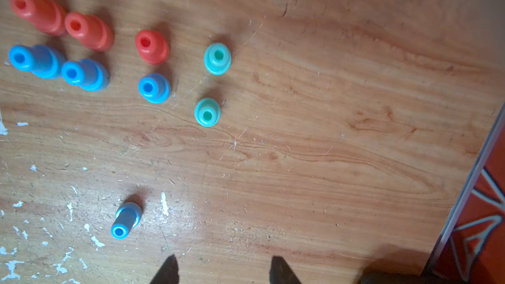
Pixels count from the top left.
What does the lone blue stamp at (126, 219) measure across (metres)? approximately 0.023 m
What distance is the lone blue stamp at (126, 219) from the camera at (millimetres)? approximately 212 mm
